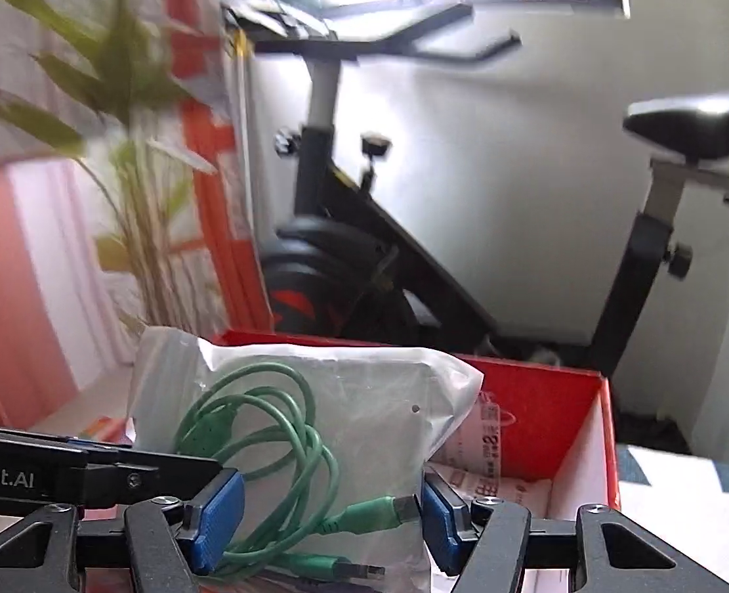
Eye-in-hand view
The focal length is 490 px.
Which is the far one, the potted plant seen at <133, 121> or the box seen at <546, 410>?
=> potted plant
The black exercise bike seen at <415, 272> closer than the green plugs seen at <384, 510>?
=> no
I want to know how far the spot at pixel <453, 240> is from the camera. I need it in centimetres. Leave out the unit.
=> 109.4
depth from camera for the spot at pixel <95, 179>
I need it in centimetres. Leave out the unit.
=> 54.2
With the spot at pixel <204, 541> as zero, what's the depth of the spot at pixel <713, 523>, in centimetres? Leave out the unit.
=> 20.9
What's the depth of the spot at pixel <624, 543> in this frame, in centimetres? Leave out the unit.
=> 7.8
